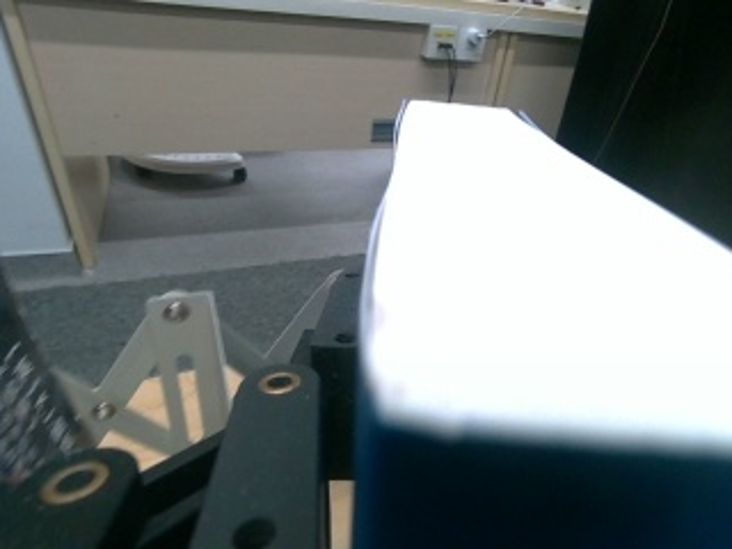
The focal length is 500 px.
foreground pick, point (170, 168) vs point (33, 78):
point (33, 78)
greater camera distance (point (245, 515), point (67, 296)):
point (67, 296)
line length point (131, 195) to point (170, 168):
0.17 metres
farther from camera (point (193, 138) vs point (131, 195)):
point (131, 195)
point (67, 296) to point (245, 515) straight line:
1.51 metres
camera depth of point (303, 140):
1.41 metres
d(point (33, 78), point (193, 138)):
0.34 metres
